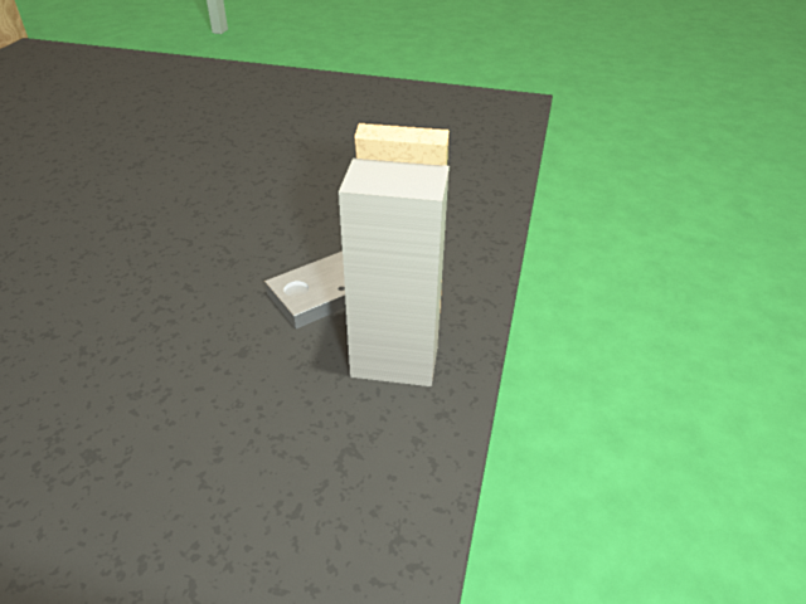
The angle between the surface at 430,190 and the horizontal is 0°.
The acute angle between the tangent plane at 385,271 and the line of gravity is 0°.
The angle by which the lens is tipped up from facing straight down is 49°.
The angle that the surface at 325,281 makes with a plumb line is 90°.
